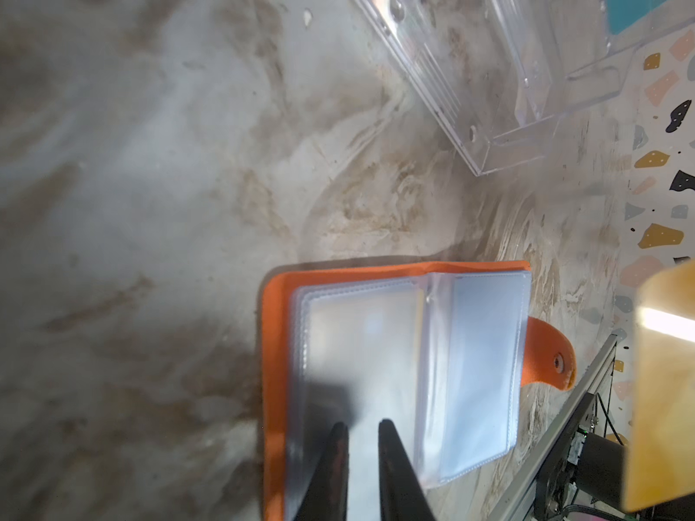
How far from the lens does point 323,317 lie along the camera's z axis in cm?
9.0

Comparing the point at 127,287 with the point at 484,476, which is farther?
the point at 484,476

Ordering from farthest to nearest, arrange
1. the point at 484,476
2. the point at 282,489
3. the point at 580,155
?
the point at 580,155 > the point at 484,476 > the point at 282,489

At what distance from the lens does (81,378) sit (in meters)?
0.062

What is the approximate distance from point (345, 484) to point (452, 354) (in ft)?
0.250

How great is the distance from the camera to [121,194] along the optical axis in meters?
0.064

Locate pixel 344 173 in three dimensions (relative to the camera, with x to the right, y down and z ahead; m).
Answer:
(-0.001, -0.027, 0.099)

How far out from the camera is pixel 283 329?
8.5 cm

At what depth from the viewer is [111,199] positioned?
0.208 feet

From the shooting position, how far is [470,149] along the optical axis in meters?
0.147

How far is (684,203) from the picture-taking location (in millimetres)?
458

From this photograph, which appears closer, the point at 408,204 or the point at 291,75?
the point at 291,75

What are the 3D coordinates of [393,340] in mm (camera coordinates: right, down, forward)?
(18, 29, 110)

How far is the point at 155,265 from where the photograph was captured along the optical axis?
6.9 cm

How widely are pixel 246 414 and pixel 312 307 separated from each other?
34 mm

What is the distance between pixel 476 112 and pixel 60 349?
6.77 inches

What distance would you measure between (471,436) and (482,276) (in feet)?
0.252

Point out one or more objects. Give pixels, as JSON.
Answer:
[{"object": "transparent acrylic tiered rack", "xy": [514, 67]}]
